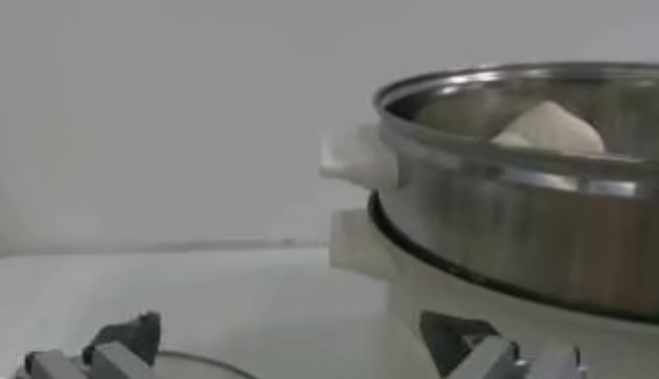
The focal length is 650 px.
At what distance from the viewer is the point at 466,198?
1.082 ft

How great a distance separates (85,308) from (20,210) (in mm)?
182

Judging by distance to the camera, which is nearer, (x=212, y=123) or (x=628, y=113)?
(x=628, y=113)

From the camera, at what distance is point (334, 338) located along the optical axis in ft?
1.832

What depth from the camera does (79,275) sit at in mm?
669

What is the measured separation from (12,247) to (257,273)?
0.969ft

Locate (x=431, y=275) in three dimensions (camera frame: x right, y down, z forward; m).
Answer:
(0.052, 0.045, 0.354)

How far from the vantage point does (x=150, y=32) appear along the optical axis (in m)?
0.659

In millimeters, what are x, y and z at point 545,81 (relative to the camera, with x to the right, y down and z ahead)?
(166, -84, 527)

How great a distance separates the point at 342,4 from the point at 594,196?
435 mm

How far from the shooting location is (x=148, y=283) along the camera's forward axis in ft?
2.149

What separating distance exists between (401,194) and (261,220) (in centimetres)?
38.4

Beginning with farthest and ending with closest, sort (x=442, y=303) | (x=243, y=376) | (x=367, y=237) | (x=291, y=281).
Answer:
(x=291, y=281) > (x=243, y=376) > (x=367, y=237) > (x=442, y=303)

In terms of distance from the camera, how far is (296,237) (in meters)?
0.750

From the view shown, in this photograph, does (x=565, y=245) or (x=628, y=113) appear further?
(x=628, y=113)

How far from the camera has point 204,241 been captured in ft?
2.430

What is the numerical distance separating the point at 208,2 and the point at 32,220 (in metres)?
0.317

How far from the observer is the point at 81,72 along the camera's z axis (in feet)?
2.180

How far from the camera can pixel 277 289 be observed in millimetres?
643

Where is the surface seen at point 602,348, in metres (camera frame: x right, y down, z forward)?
(0.123, 0.072, 0.313)

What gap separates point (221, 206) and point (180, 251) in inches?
2.90

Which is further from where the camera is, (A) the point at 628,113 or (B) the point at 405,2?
(B) the point at 405,2

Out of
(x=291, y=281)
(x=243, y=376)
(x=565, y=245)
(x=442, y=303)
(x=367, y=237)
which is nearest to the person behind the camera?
(x=565, y=245)
